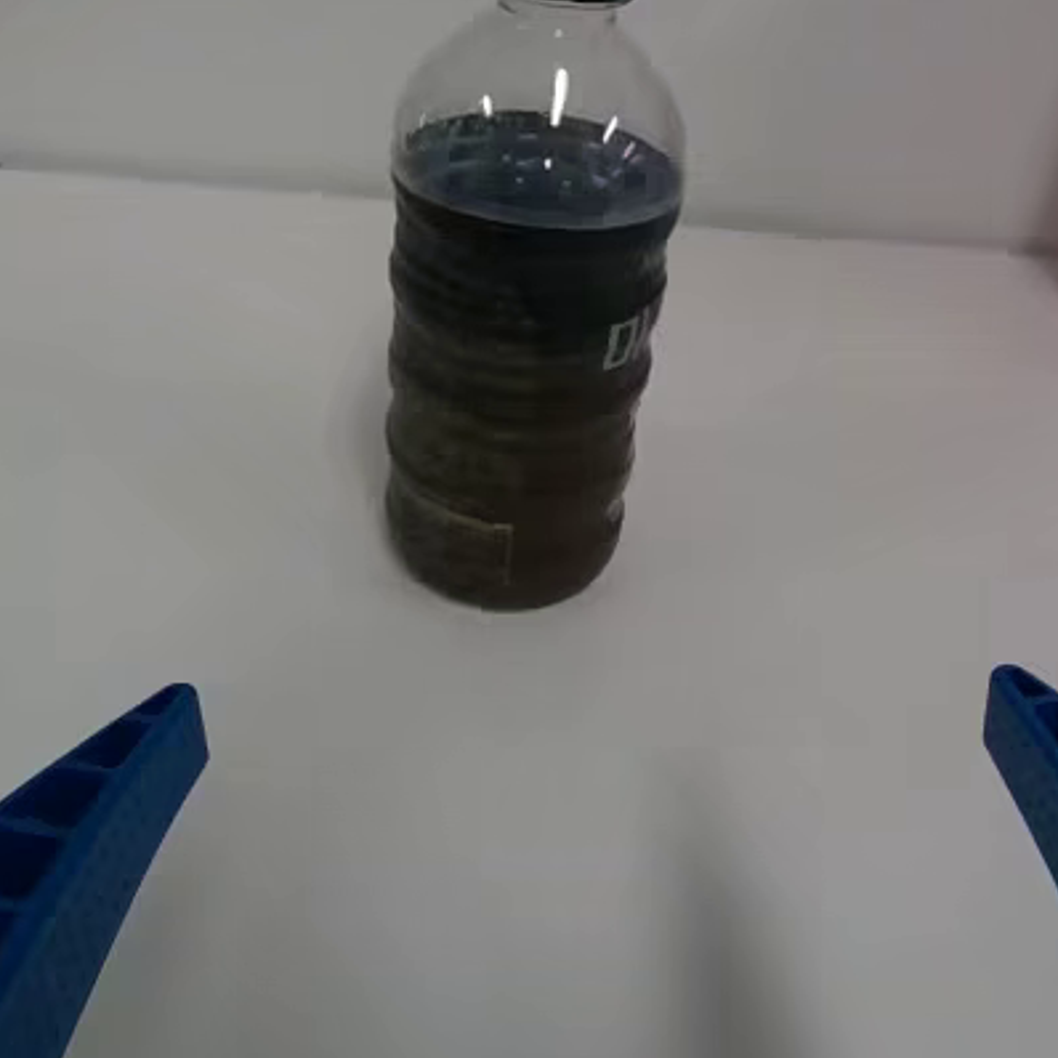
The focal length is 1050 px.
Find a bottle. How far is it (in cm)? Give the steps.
Location: (540, 184)
Edges: (397, 231), (666, 237)
Apparent size = √((666 - 397)² + (237 - 231)²) = 269 px
True size ≈ 5.5 cm
Depth = focal length · true size / apparent size = 1050 · 5.5 / 269 = 21.5 cm
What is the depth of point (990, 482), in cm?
36.4
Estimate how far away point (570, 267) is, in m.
0.206
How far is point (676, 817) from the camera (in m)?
0.232
